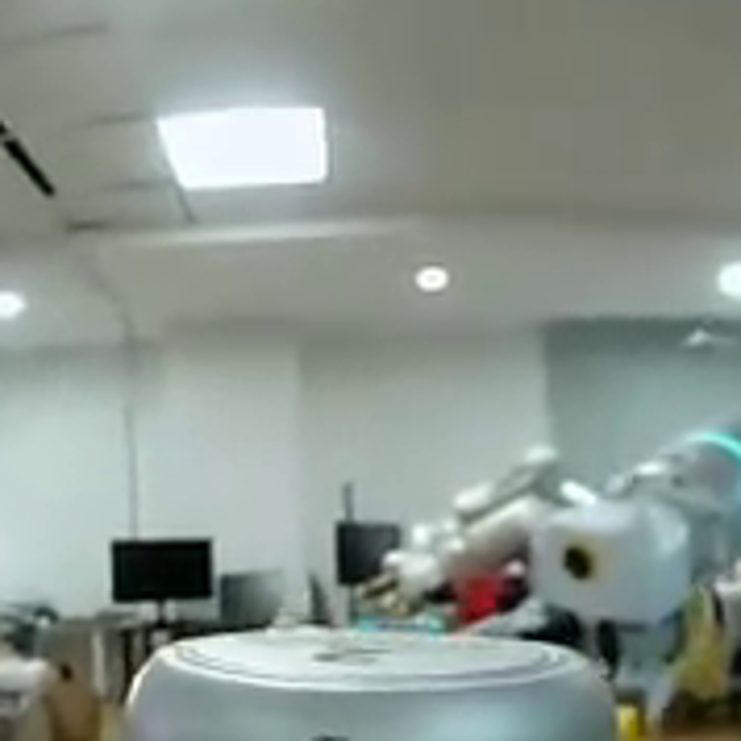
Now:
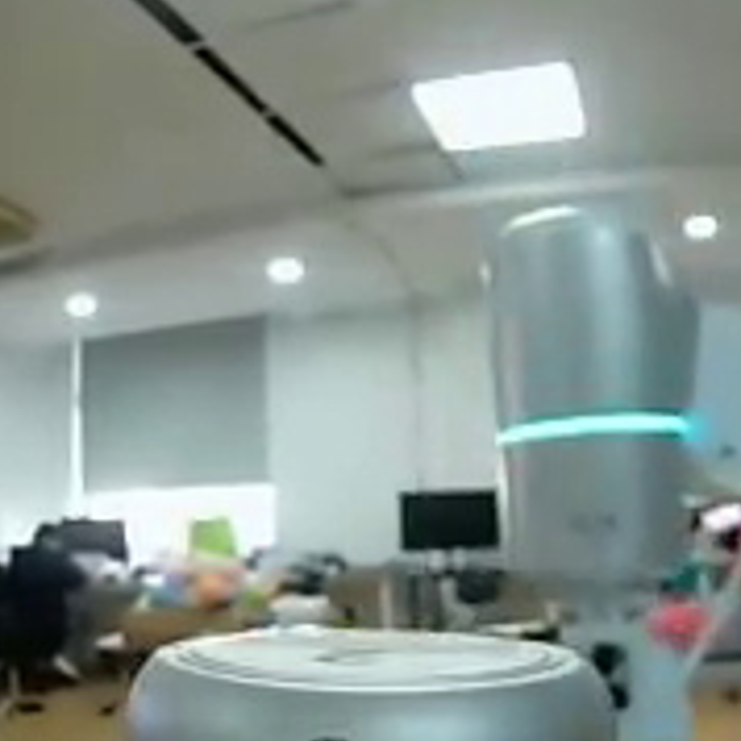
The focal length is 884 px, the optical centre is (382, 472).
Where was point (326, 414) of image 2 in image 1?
[37, 455]
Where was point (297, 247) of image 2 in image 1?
[19, 281]
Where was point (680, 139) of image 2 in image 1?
[418, 190]
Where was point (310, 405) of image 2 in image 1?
[21, 446]
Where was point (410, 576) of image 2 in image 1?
[121, 629]
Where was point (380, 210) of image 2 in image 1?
[106, 246]
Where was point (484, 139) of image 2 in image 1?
[220, 179]
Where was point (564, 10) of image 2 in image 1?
[325, 53]
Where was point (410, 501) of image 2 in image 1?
[120, 550]
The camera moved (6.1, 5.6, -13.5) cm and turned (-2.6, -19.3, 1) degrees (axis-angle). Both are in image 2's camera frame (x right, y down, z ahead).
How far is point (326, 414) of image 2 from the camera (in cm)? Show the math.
Same point in image 1: (37, 455)
Lens distortion: too large to triangulate
Depth ≈ 535.7 cm
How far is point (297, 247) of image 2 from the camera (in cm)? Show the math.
Same point in image 1: (19, 281)
Lens distortion: too large to triangulate
Depth ≈ 455.4 cm
